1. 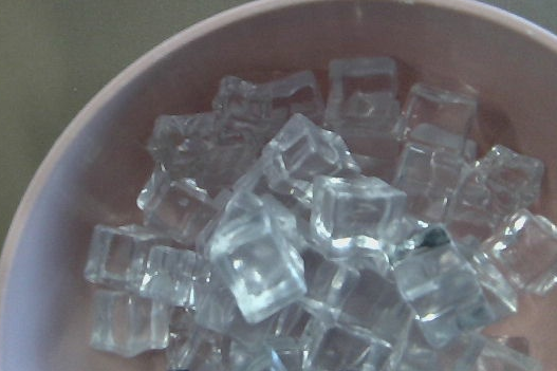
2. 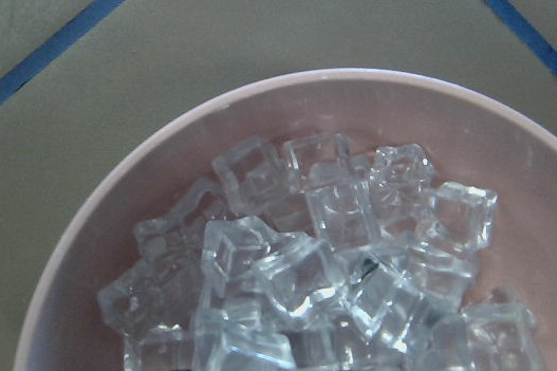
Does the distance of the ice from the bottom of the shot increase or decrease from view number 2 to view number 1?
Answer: decrease
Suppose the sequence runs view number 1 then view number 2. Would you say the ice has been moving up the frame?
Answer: yes
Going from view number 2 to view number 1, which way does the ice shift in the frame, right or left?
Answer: left
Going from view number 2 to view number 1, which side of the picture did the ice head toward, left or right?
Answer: left
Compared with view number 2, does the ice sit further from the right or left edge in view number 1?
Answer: right
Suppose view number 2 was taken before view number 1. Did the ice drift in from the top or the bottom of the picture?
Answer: the top
